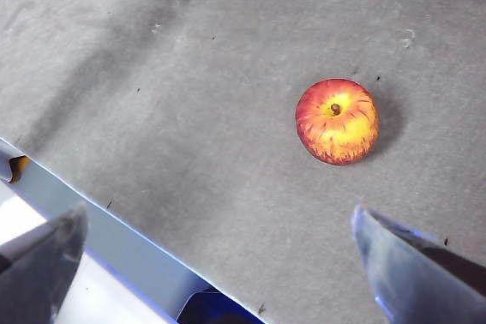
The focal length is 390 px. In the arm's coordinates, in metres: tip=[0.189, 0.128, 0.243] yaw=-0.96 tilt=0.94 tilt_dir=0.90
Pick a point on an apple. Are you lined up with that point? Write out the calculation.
Apple: at (338, 120)
Spot straight below the gripper: (322, 304)
Gap right in the image ≈ 0.039 m
Gap up in the image ≈ 0.130 m
Image right, in the arm's axes = (cos(yaw), sin(yaw)) = (cos(-0.96), sin(-0.96)) = (0.574, -0.819)
Image up, in the arm's axes = (-sin(yaw), cos(yaw)) = (0.819, 0.574)
Move = gap right × image right + gap up × image up = 0.039 × (0.574, -0.819) + 0.130 × (0.819, 0.574) = (0.129, 0.043) m
New position = tip + move = (0.189, 0.128) + (0.129, 0.043) = (0.318, 0.171) m
Length of the move = √(0.129² + 0.043²) = 0.136 m
Lined up (within 0.02 m)? 0.136 ≥ 0.02, so no
